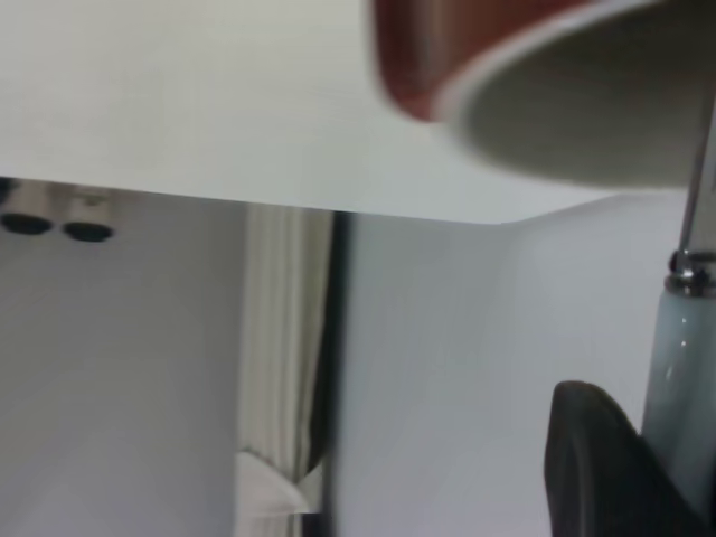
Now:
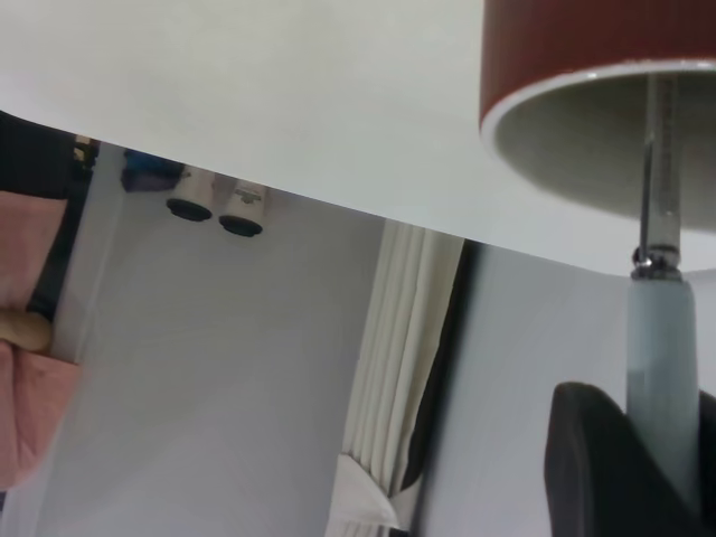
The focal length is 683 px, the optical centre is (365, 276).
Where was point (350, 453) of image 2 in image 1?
[248, 449]
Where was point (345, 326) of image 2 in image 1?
[221, 319]
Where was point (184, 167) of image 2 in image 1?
[10, 180]
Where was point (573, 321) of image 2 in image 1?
[451, 279]
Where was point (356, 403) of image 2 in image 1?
[246, 396]
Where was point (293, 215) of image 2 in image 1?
[145, 211]
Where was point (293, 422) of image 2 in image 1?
[182, 428]
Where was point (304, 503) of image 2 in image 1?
[208, 509]
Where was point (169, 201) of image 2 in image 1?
[4, 217]
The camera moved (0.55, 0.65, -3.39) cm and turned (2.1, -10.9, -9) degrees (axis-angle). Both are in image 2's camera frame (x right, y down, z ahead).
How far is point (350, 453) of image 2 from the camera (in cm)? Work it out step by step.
In image 1: (248, 449)
Lens distortion: small
With the camera's turn undone = (248, 449) rotated by (-2.1, 10.9, 9) degrees = (351, 462)
Parallax in y = 462 − 453 = 9 px, too small to triangulate
Depth by eye ≈ 130.3 cm
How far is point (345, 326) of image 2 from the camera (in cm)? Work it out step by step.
In image 1: (221, 319)
Lens distortion: small
With the camera's turn undone = (221, 319) rotated by (-2.1, 10.9, 9) degrees = (346, 330)
Parallax in y = 330 − 326 = 4 px, too small to triangulate
Depth by eye ≈ 155.2 cm
